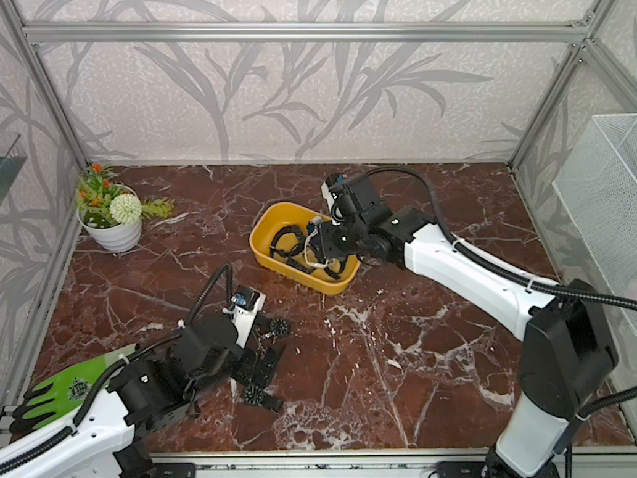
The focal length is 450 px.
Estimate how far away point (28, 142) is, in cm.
102.8
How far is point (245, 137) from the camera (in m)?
1.212
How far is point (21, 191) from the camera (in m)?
0.996
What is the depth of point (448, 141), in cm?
123.2
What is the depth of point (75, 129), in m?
1.169
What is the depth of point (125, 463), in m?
0.655
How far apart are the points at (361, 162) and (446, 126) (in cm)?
23.8
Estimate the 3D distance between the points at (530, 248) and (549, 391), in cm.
66.1
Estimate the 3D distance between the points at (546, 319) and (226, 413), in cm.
58.5
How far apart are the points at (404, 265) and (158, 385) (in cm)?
35.8
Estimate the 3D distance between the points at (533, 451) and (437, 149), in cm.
82.2
